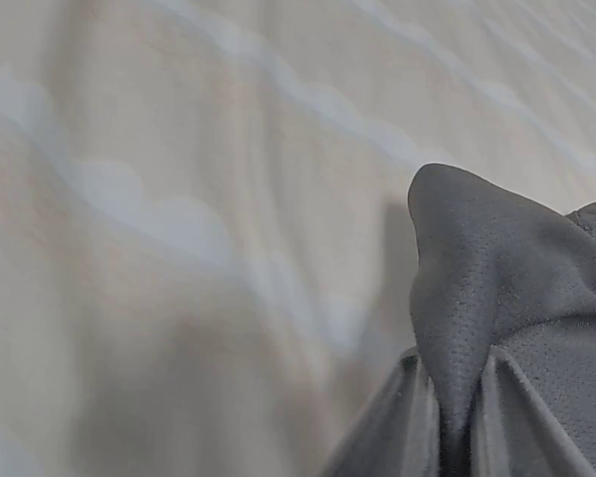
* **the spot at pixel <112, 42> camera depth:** 13 cm.
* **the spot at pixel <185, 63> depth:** 14 cm.
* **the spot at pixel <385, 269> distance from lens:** 13 cm.
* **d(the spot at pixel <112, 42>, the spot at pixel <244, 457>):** 14 cm.
